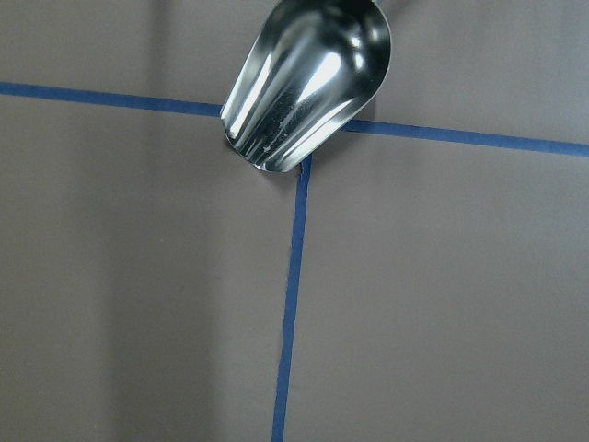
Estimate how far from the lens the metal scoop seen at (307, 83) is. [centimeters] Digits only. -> 33.2
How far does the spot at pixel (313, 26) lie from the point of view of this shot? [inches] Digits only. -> 12.8
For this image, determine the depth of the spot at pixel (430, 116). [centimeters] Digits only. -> 35.9
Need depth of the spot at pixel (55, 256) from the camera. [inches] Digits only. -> 13.9
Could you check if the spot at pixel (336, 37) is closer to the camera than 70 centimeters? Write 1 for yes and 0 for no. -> 1
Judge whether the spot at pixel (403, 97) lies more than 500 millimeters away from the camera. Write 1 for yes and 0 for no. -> 0
